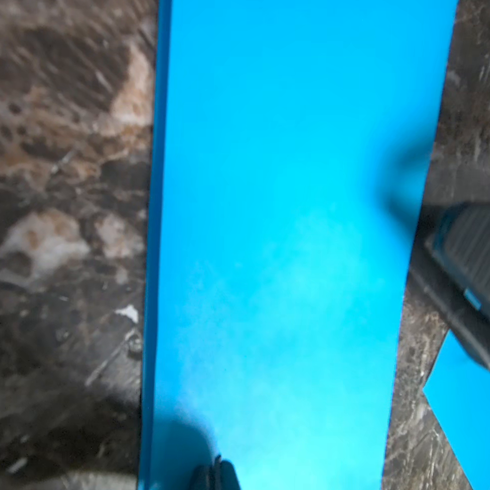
In the left-right direction, how far is the blue paper near (474, 402) from the fingers? Write numbers in words.
Nineteen centimetres right.
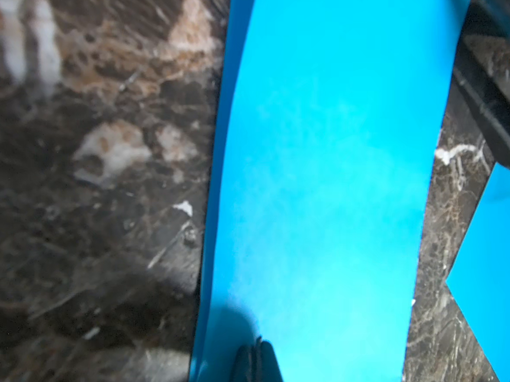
In the left-right direction, how far is the blue paper near (335, 85) from the fingers? Write numbers in words.
Three centimetres right.
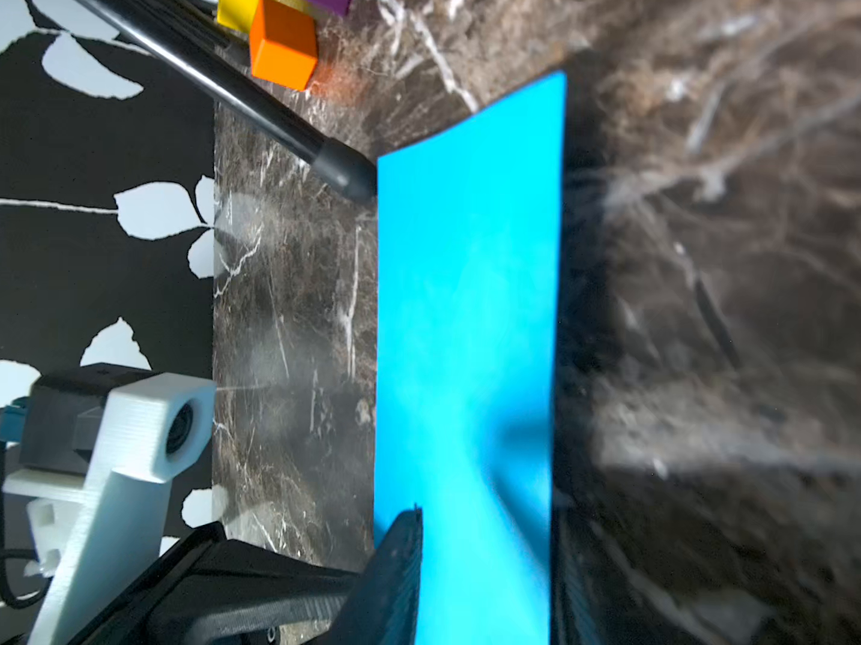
In the left-right direction, how far is the marble near (812, 411) from the fingers? Write numbers in words.
Five centimetres right.
